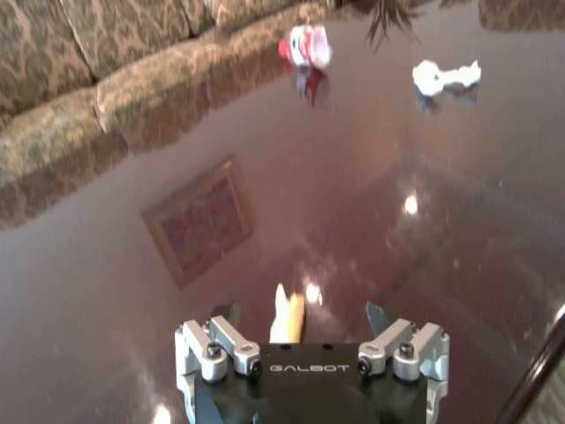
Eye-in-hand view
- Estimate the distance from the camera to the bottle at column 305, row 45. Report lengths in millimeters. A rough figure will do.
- around 643 mm
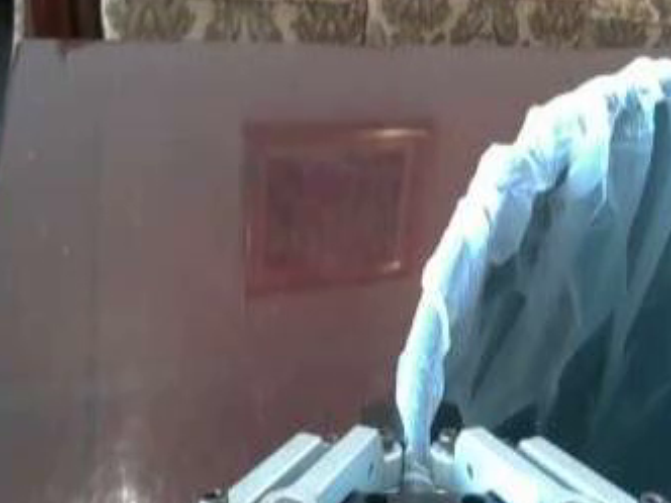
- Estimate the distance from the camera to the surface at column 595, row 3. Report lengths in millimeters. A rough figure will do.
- around 1517 mm
